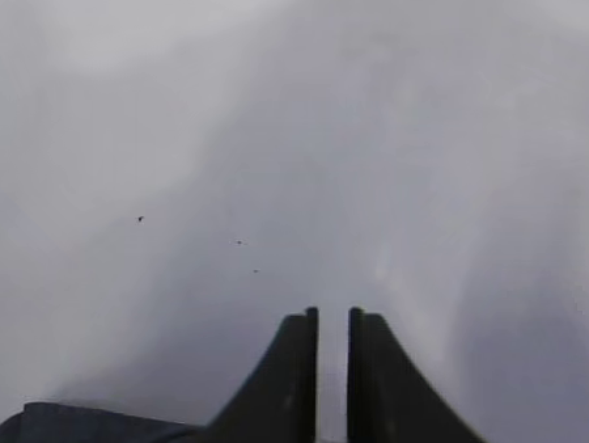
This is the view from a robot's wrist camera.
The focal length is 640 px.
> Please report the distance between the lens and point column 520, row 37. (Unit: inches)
About 9 inches.
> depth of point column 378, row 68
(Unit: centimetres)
I'd say 23 centimetres.
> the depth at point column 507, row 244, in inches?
Depth: 9 inches.
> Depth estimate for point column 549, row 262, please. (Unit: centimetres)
22 centimetres.
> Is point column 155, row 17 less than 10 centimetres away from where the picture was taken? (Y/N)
N
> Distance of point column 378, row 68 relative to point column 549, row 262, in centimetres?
Approximately 9 centimetres.
